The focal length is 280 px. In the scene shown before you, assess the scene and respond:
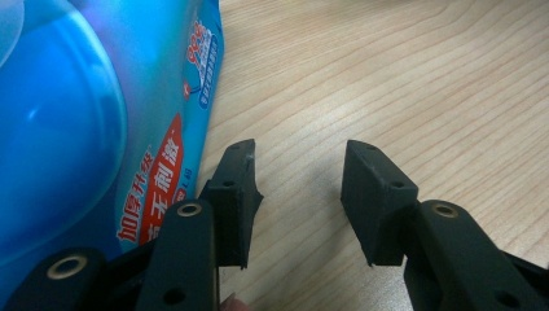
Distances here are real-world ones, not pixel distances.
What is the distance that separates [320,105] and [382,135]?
0.03 m

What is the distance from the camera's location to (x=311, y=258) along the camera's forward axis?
0.10m

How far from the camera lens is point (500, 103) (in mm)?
133

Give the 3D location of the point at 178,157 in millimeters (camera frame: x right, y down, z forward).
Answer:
(-33, 1, 97)

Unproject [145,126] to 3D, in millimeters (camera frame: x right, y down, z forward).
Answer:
(-34, -8, 75)

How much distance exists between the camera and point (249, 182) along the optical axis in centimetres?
8.4

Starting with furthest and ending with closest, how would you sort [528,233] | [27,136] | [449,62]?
[449,62]
[528,233]
[27,136]

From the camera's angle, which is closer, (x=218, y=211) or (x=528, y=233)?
(x=218, y=211)

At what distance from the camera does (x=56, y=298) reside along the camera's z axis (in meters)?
0.05

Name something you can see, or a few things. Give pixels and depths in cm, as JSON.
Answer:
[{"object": "wipes pack", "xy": [97, 117], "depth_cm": 6.2}]

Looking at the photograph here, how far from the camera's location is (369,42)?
6.05 inches

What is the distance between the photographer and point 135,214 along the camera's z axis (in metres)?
0.07

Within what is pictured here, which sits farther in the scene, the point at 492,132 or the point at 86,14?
the point at 492,132

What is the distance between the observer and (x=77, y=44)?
60mm

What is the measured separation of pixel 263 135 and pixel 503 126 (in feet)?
0.36

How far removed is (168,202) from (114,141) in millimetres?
29

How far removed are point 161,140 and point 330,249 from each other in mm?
68

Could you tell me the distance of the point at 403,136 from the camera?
0.404 ft
